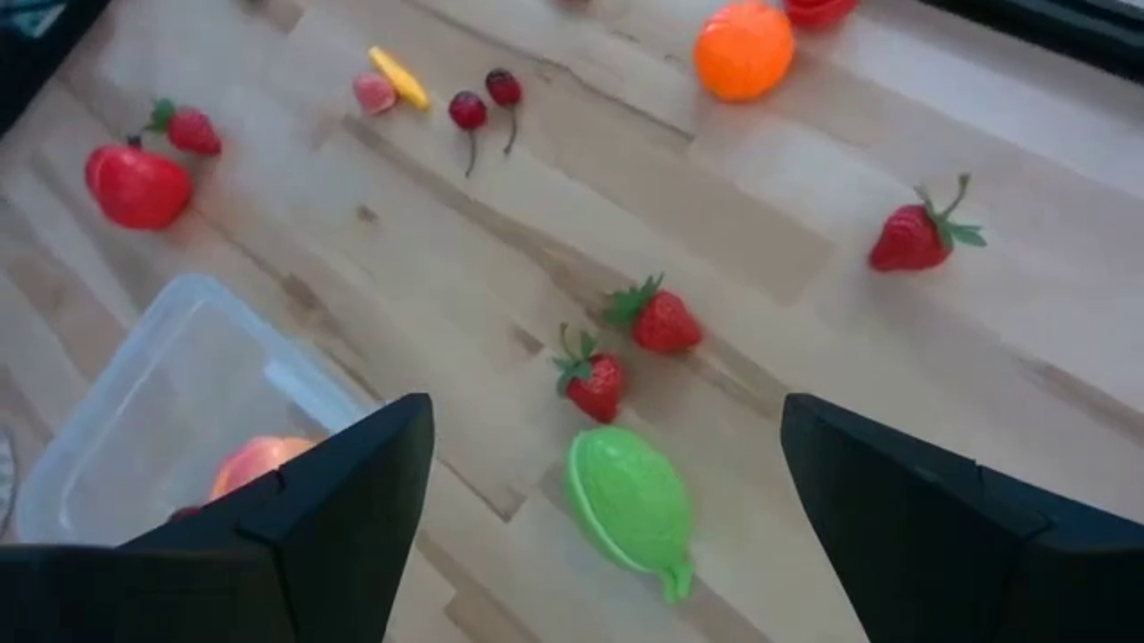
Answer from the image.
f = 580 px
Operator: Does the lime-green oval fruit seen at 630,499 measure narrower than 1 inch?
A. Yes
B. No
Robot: B
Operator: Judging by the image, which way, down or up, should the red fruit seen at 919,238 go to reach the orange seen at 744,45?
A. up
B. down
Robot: A
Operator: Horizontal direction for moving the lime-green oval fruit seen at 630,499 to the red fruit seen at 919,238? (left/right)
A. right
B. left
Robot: A
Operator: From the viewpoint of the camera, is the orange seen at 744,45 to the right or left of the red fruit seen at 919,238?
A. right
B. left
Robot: B
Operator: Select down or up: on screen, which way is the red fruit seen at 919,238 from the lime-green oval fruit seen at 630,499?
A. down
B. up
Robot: B
